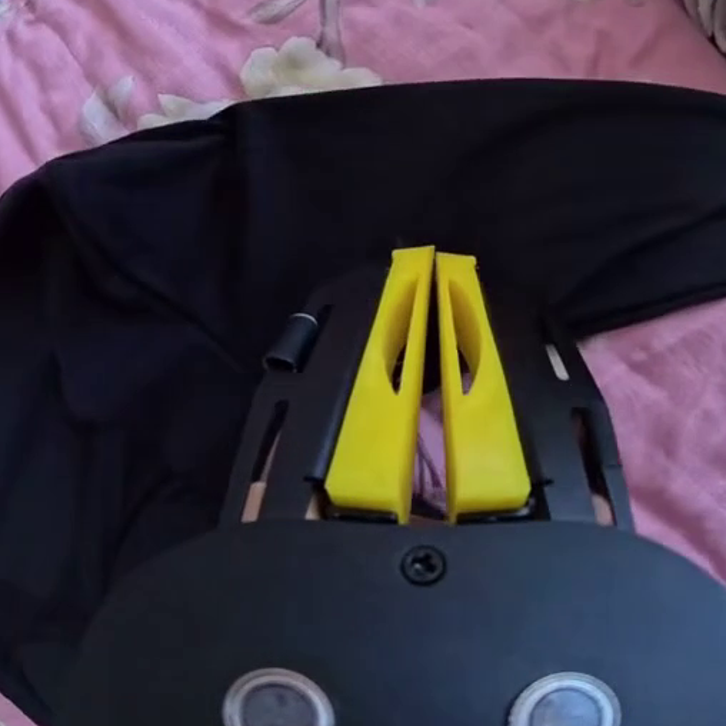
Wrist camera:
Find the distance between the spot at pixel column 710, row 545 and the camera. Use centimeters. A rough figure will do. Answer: 23 centimeters
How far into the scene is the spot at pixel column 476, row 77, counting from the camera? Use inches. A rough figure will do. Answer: 9 inches
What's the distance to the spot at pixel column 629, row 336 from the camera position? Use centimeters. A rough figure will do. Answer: 23 centimeters
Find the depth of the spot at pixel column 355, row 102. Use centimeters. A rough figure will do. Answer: 24 centimeters
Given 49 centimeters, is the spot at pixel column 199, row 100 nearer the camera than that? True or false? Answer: True
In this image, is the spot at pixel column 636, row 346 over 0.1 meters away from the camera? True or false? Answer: True
